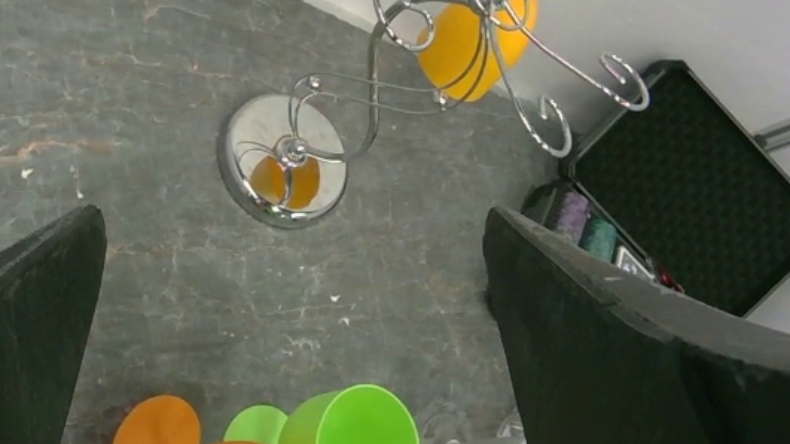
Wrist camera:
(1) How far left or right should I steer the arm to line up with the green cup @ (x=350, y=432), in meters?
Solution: 0.033m right, roughly.
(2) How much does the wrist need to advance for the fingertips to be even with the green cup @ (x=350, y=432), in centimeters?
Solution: Looks like 4.7cm.
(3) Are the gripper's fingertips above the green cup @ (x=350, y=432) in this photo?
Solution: Yes.
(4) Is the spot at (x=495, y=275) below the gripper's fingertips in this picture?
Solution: Yes.
